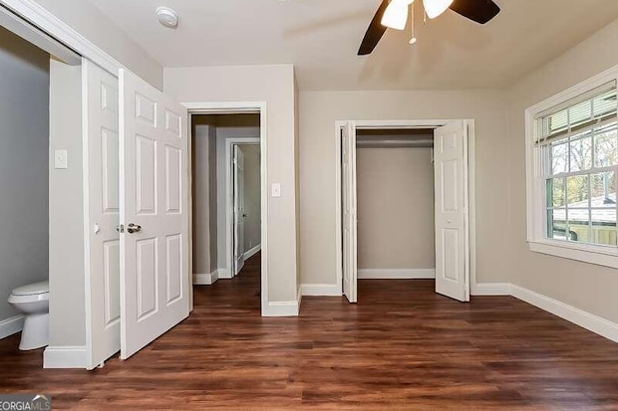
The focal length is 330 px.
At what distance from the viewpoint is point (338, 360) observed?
223cm

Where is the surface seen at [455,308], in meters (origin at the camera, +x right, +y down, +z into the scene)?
(1.51, 1.06, 3.41)

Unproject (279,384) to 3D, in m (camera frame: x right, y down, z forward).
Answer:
(-0.17, 1.06, 1.95)

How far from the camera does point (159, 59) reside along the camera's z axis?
9.90 feet

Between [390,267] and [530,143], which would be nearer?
[530,143]

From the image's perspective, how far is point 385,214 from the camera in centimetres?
489

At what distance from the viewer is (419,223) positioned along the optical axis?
4862 millimetres

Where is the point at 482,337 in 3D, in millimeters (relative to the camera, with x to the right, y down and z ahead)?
(1382, 1053, 2620)

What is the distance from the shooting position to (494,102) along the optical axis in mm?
3868

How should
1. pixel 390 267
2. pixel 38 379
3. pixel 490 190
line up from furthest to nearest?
1. pixel 390 267
2. pixel 490 190
3. pixel 38 379

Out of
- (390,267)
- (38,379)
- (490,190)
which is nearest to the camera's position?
(38,379)

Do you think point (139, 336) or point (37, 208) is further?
point (37, 208)

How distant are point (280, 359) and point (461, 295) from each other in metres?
2.33

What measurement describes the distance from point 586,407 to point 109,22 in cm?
378

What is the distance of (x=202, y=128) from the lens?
4671 mm

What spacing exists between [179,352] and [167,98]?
2051 millimetres

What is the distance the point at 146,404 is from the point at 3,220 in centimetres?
218

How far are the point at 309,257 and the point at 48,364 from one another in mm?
2496

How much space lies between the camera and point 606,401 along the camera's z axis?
1765 mm

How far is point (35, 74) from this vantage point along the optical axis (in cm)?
291

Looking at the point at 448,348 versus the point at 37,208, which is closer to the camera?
the point at 448,348

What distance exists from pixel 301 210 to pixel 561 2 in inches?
113

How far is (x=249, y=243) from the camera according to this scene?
709cm
